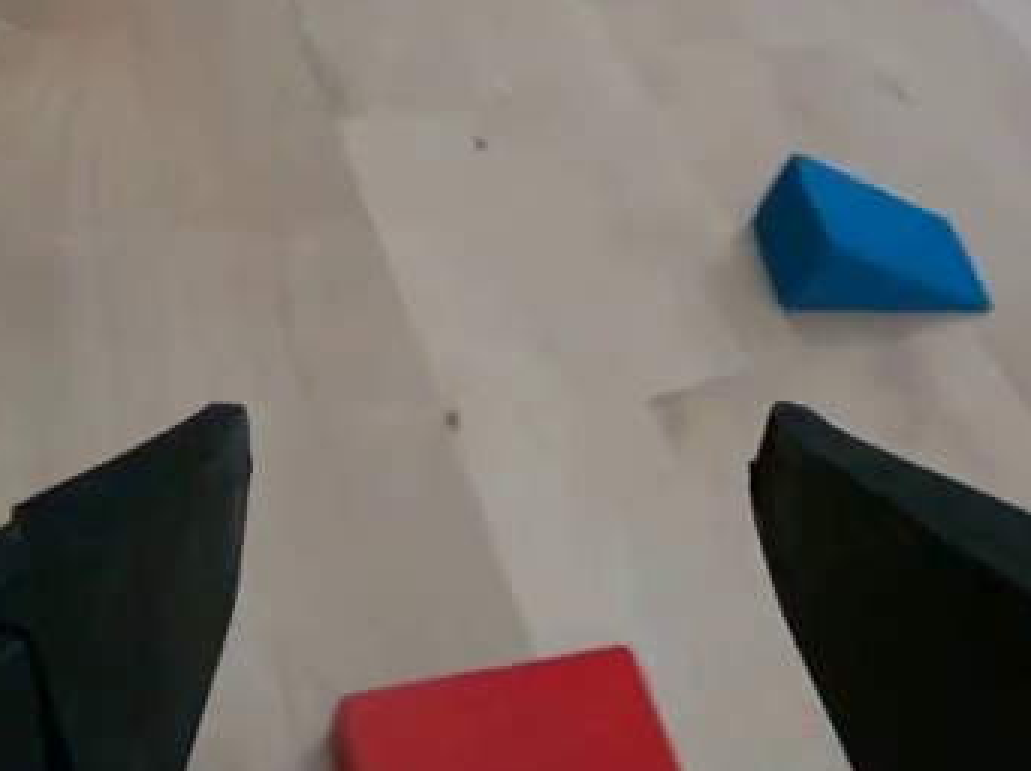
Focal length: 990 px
<question>Please estimate the real-world length of the blue block seen at 869,242, taking its longest visible dimension.</question>
<answer>End to end, the blue block seen at 869,242 spans about 5.3 centimeters.</answer>
<question>would the blue block seen at 869,242 be more than 7 centimeters across</question>
<answer>Nope</answer>
<question>In terms of depth, which comes first from the camera: the red block seen at 513,736 or the blue block seen at 869,242?</question>
<answer>Of the red block seen at 513,736 and the blue block seen at 869,242, the one in front from the camera's view is the red block.</answer>
<question>Distance, the blue block seen at 869,242 to the red block seen at 513,736?</question>
<answer>The red block seen at 513,736 lies at a distance from the blue block seen at 869,242 of about 14.3 centimeters.</answer>
